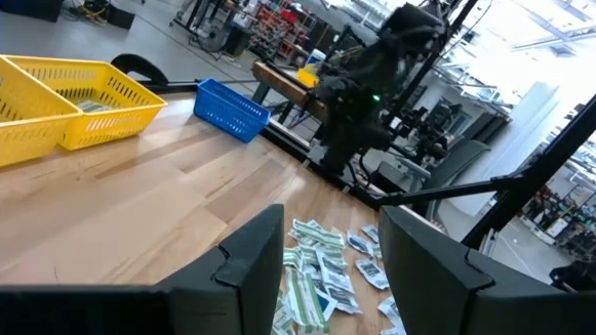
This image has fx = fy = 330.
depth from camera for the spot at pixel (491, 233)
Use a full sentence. Seen from the camera, the spot at pixel (491, 233) lies at a depth of 713 mm.
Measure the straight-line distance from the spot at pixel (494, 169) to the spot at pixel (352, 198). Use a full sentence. Measured in 3D, the distance from the spot at pixel (494, 169) to the spot at pixel (352, 198) is 3479 mm.
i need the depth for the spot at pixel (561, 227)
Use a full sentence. The distance from the camera to the spot at pixel (561, 227) is 3817 mm.
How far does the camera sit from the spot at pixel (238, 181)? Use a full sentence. The distance from the camera to the spot at pixel (238, 181) is 517 mm.
